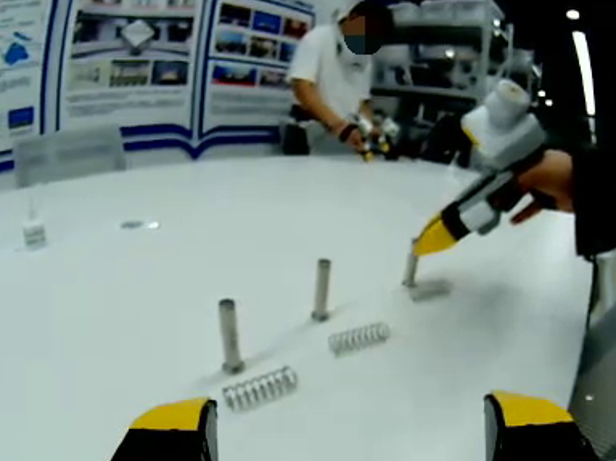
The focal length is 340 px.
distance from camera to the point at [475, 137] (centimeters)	29.3
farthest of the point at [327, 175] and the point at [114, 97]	point at [114, 97]
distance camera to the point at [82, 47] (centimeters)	152.5
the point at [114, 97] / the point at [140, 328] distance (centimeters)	211.1
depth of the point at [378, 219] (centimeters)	64.0
